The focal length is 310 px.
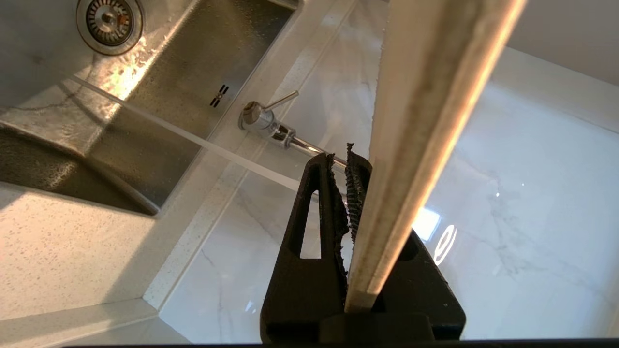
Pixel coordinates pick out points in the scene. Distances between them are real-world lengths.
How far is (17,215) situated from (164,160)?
25.7cm

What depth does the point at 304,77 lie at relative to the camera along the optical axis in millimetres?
691

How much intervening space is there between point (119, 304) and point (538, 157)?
810mm

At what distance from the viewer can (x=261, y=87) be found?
24.47 inches

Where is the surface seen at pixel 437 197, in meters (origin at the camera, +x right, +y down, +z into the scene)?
(0.246, 0.040, 0.598)

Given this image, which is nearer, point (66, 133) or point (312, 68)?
point (66, 133)

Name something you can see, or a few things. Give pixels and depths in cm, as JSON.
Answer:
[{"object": "thin side lever", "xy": [264, 118], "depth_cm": 54.1}, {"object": "steel sink", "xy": [160, 96], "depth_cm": 59.1}]

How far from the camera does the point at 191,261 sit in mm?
614

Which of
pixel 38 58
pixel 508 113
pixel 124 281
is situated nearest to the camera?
pixel 38 58

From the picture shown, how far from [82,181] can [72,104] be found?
13.0 centimetres

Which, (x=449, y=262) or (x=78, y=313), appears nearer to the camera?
(x=78, y=313)

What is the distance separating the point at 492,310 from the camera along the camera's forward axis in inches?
21.14

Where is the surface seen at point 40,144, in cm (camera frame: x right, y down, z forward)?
(-43.0, -5.3, 50.0)

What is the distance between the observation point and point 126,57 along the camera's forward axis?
561mm

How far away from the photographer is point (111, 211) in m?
0.43

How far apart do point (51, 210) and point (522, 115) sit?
0.79m

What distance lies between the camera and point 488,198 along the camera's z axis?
1.932 ft

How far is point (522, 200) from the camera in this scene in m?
0.58
